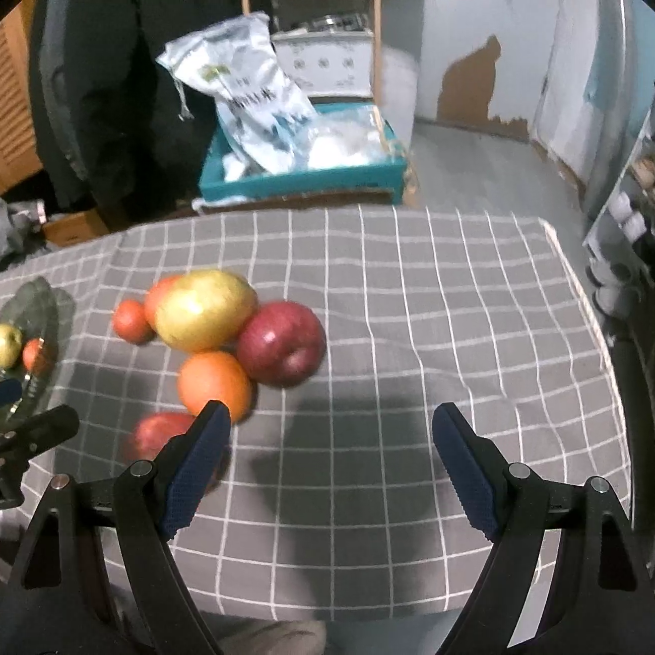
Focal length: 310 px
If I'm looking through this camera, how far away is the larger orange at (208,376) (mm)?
214 mm.
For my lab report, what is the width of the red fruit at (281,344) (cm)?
6.9 cm.
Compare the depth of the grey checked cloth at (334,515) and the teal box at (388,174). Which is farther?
The teal box.
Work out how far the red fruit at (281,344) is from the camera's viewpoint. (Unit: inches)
8.9 in.
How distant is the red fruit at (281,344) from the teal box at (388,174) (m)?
0.375 m.
